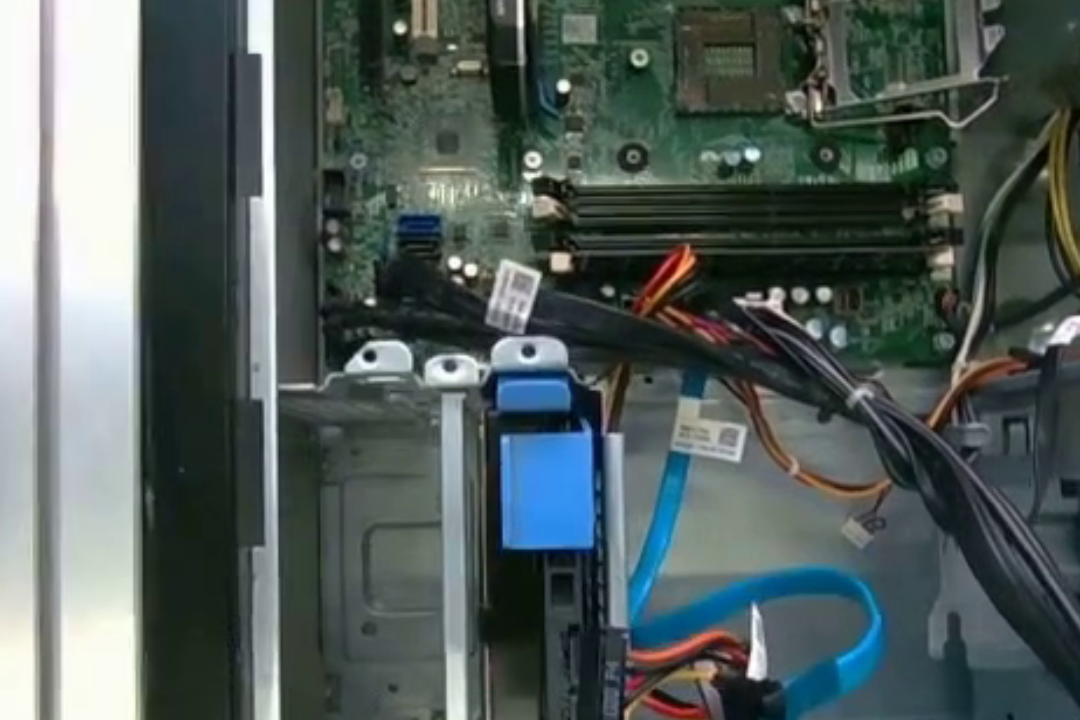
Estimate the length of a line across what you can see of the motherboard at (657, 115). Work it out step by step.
Real size: about 24.4 cm
Opposite edges: (323, 115), (971, 115)
Size in pixels = 971 - 323 = 648 px
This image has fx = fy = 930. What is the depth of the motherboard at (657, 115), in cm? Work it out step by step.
Depth = focal length * real size / size in pixels = 930 * 24.4 / 648 = 35.0 cm
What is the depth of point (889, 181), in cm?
35.3
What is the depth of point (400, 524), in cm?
36.5
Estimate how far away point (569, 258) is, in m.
0.334
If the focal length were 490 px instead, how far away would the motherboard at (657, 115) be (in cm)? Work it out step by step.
Depth = focal length * real size / size in pixels = 490 * 24.4 / 648 = 18.5 cm
